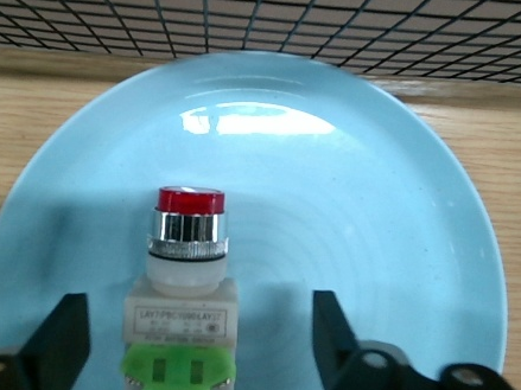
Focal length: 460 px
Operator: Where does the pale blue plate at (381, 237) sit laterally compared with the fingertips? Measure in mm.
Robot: right by 69
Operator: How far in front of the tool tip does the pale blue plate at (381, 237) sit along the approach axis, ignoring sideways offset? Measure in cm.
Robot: 1.7
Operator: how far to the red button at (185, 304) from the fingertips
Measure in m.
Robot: 0.019
